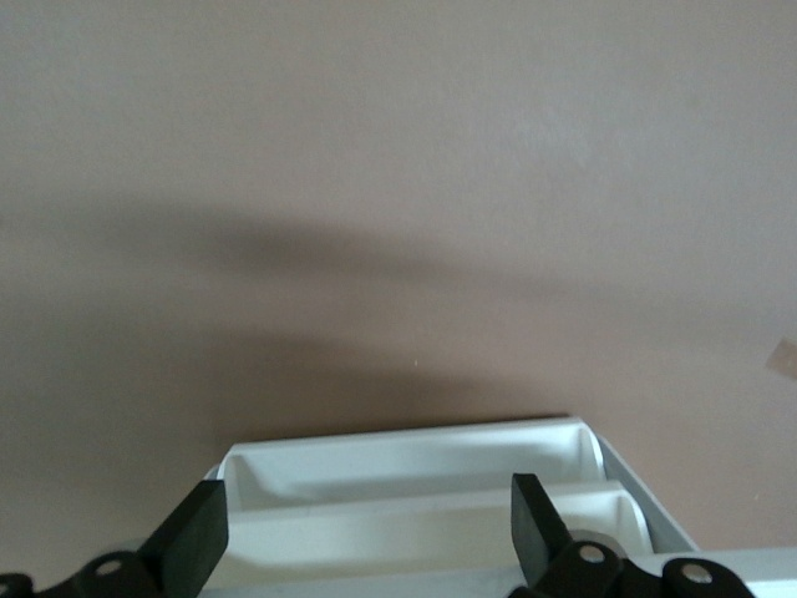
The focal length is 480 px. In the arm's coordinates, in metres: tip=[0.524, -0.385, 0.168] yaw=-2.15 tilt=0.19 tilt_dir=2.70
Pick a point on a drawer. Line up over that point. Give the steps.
Drawer: at (412, 459)
Where the gripper would land: (380, 326)
Error right in the picture: about 0.020 m
Error up in the picture: about -0.092 m
Picture right, in the arm's axes = (cos(yaw), sin(yaw)) = (cos(-2.15), sin(-2.15)) = (-0.547, -0.837)
Picture up, in the arm's axes = (-sin(yaw), cos(yaw)) = (0.837, -0.547)
Move = error right * picture right + error up * picture up = 0.020 * (-0.547, -0.837) + (-0.092) * (0.837, -0.547) = (-0.088, 0.034) m
Target = tip + move = (0.524, -0.385) + (-0.088, 0.034) = (0.436, -0.351) m
Distance to move = sqrt((-0.088)^2 + 0.034^2) = 0.094 m
Lined up before moving (within 0.02 m)? 0.094 >= 0.02, so no
